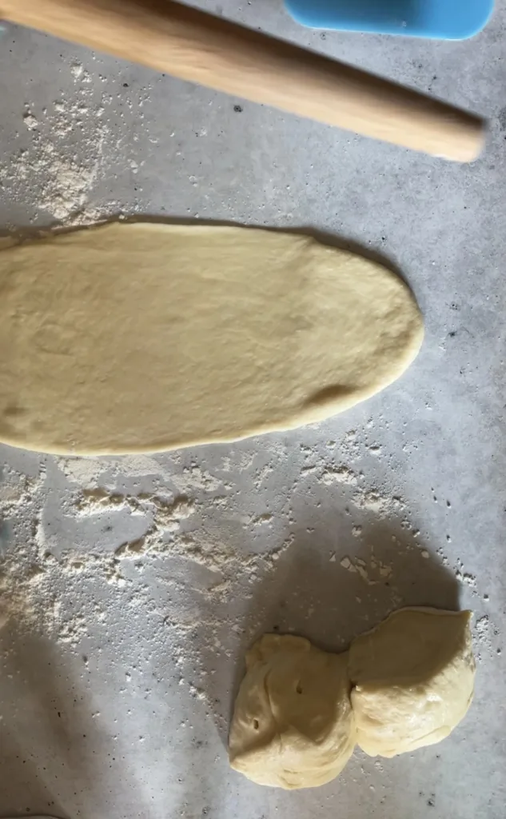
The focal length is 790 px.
the smaller dough lump at pixel column 292, row 714 how wide The estimated width of the smaller dough lump at pixel column 292, row 714 is 70 mm.
Find the depth of the smaller dough lump at pixel column 292, row 714. The distance from the camera to the smaller dough lump at pixel column 292, row 714 comes out to 461 mm.
